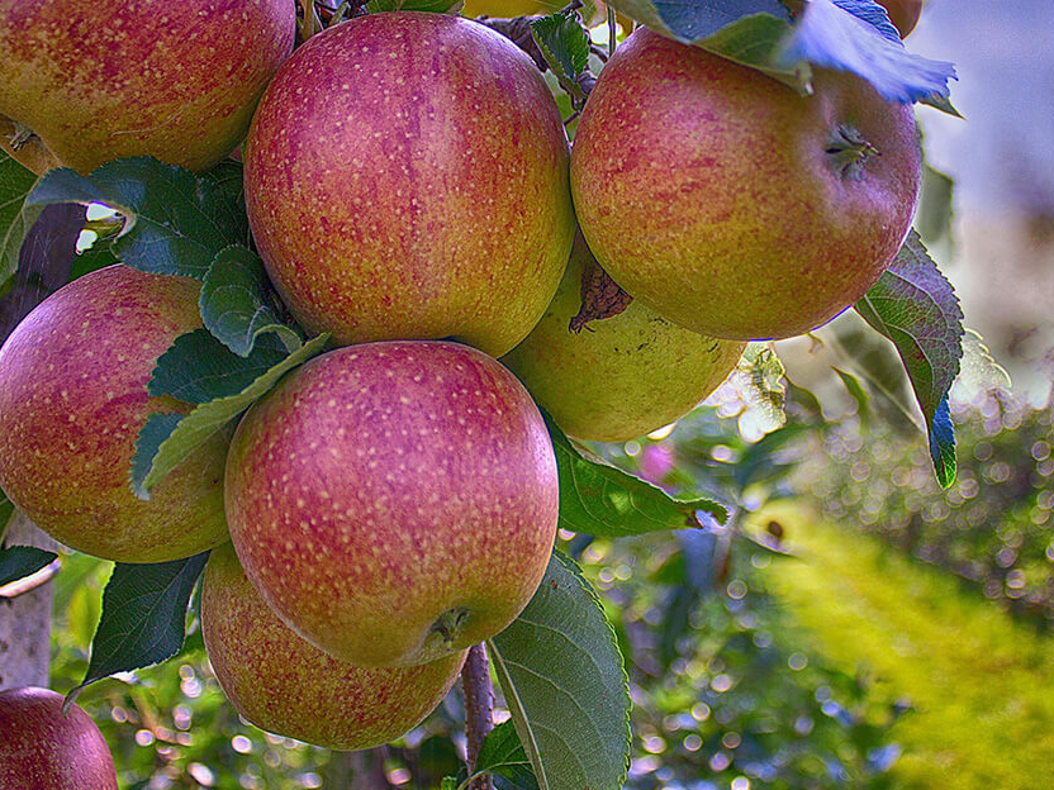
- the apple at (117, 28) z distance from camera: 0.337 meters
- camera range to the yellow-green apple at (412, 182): 0.339 meters
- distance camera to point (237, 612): 0.377 meters
